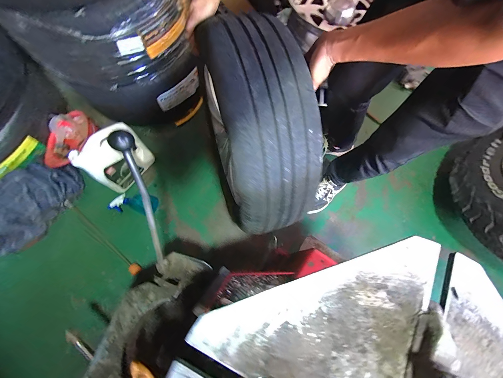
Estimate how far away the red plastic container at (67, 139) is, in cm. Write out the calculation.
Endpoints: (84, 113), (43, 162)
Physical size ≈ 28.0 cm
Size in the image = sqrt((84 - 43)^2 + (162 - 113)^2) = 64 px
Focal length ≈ 220 px
Depth = focal length * physical size / size in the image = 220 * 28.0 / 64 = 96.2 cm
